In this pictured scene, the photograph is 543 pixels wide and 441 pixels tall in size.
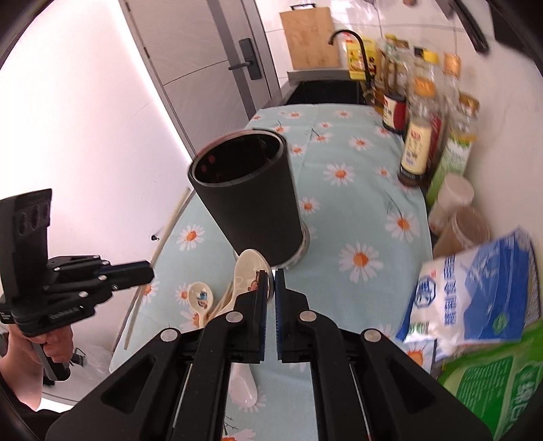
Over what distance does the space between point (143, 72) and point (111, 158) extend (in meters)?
0.71

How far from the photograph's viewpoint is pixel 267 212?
20.7 cm

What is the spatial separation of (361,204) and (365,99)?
21.70 inches

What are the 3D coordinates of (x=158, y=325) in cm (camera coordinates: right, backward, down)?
(-17.8, -27.2, 16.1)

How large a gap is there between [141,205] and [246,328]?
5.369 feet

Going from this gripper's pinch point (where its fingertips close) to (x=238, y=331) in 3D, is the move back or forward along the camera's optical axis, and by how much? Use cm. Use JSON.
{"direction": "back", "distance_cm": 5.5}

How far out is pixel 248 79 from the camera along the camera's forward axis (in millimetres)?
1041

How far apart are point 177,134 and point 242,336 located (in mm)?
1840

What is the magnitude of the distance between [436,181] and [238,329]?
350 millimetres

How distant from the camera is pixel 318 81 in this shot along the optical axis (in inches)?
33.71

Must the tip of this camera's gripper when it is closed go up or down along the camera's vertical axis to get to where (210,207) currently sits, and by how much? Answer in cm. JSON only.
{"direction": "up", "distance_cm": 5.5}

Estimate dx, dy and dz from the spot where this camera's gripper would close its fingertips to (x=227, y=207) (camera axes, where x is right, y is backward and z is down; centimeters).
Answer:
(-4.0, -6.4, -5.4)

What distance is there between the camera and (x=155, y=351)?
0.06m

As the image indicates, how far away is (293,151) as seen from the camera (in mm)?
466

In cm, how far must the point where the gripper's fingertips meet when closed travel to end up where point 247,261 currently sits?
2.2

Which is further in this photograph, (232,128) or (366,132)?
(232,128)

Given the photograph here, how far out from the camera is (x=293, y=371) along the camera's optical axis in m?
0.20

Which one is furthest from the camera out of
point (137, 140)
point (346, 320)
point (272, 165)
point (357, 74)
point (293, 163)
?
point (137, 140)

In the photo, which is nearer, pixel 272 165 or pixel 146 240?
pixel 272 165

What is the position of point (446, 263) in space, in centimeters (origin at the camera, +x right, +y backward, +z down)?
(20.4, -17.2, 4.4)

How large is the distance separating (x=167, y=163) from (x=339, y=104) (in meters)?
1.45

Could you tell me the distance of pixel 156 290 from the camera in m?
0.32

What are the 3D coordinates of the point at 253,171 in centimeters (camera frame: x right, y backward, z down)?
(-2.2, -26.9, -7.1)

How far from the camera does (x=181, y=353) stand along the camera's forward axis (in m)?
0.06

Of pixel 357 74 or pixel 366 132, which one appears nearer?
pixel 366 132

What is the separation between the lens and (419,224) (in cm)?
27.2

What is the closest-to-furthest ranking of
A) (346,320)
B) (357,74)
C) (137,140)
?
(346,320) < (357,74) < (137,140)
